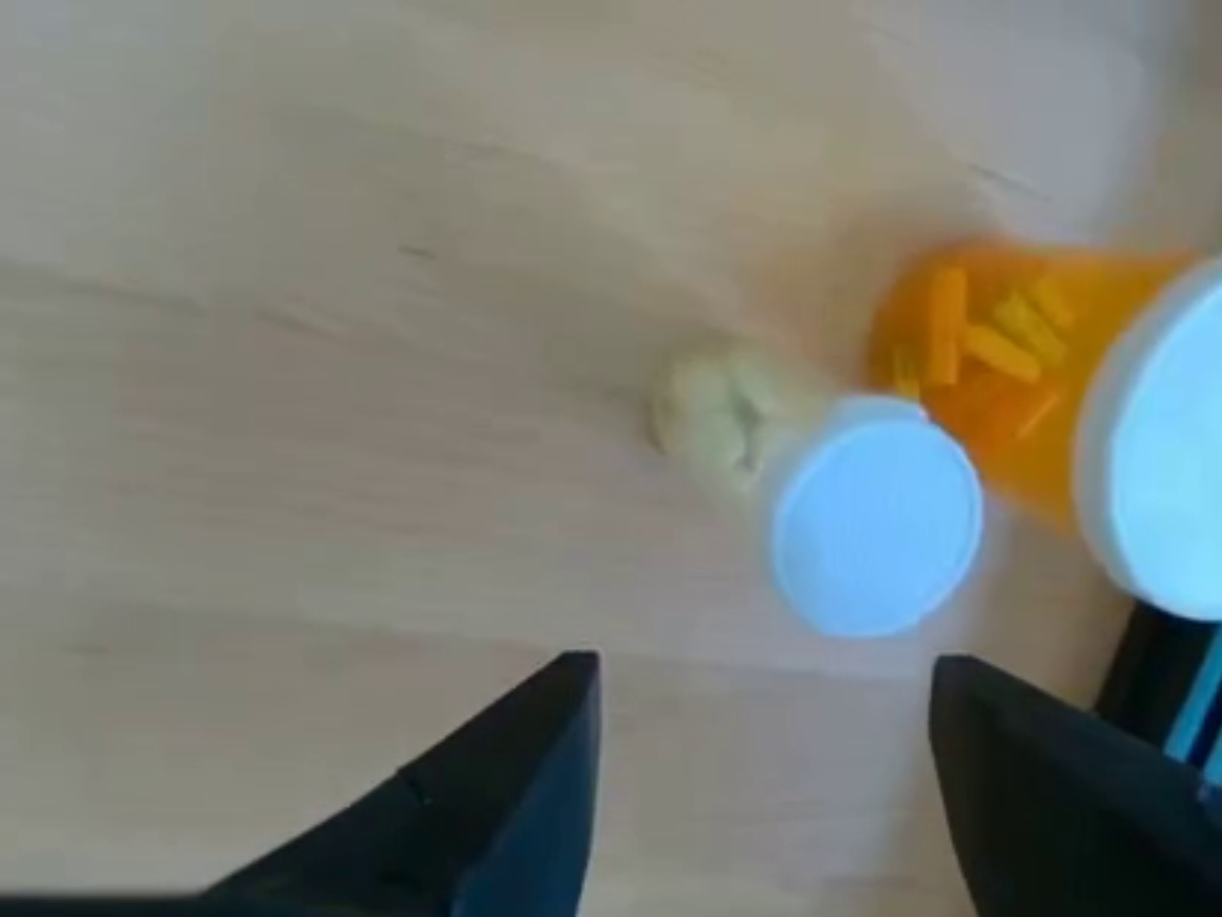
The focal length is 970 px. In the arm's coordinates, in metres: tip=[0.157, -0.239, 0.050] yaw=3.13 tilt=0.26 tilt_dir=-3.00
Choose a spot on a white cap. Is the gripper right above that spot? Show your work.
White cap: at (876, 517)
Spot straight below the gripper: (649, 534)
Offset right in the picture ≈ 0.015 m
Offset up in the picture ≈ 0.017 m
Picture right, in the arm's axes = (cos(yaw), sin(yaw)) = (cos(3.13), sin(3.13)) = (-1.000, 0.012)
Picture up, in the arm's axes = (-sin(yaw), cos(yaw)) = (-0.012, -1.000)
Move = offset right · picture right + offset up · picture up = 0.015 · (-1.000, 0.012) + 0.017 · (-0.012, -1.000) = (-0.015, -0.017) m
Goal = tip + move = (0.157, -0.239) + (-0.015, -0.017) = (0.142, -0.256) m
Distance to move = √((-0.015)² + (-0.017)²) = 0.023 m
Lined up (within 0.02 m)? 0.023 ≥ 0.02, so no
